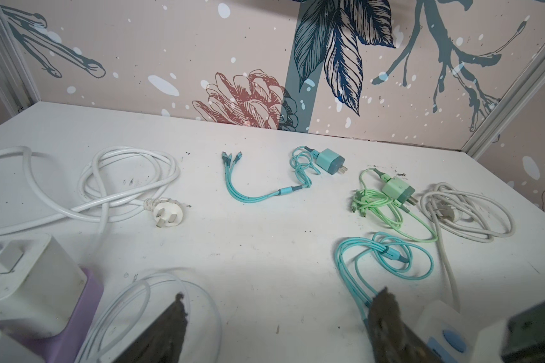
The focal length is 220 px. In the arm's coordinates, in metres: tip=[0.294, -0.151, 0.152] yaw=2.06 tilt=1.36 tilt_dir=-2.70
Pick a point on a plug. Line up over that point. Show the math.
Plug: pixel (165, 208)
Where the gripper would land: below the picture
Offset right in the picture ~ -0.114 m
Offset up in the picture ~ 0.154 m
Picture right, in the arm's axes = (cos(yaw), sin(yaw)) = (cos(2.06), sin(2.06)) = (-0.470, 0.883)
Picture up, in the arm's axes = (-sin(yaw), cos(yaw)) = (-0.883, -0.470)
Move = offset right * picture right + offset up * picture up = -0.114 * (-0.470, 0.883) + 0.154 * (-0.883, -0.470) = (-0.082, -0.173) m
Goal = tip + move = (0.294, -0.151) + (-0.082, -0.173) = (0.212, -0.324) m
Length of the move = sqrt((-0.082)**2 + (-0.173)**2) = 0.191 m
Lined up already (within 0.02 m)? 0.191 >= 0.02, so no
